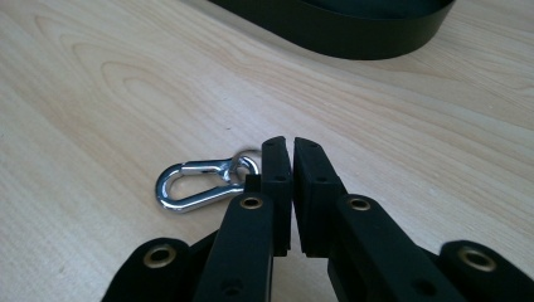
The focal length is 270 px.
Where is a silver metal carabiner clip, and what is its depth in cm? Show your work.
Location: (223, 166)
Edge pixels: (156, 196), (255, 163)
Apparent span = √((255 - 156)² + (196 - 163)²) = 104 px
Real span ≈ 4.9 cm
Depth = focal length × real span / apparent span = 270 × 4.9 / 104 = 12.7 cm
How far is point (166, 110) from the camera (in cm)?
15.5
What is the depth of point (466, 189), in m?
0.137
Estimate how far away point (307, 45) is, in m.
0.183
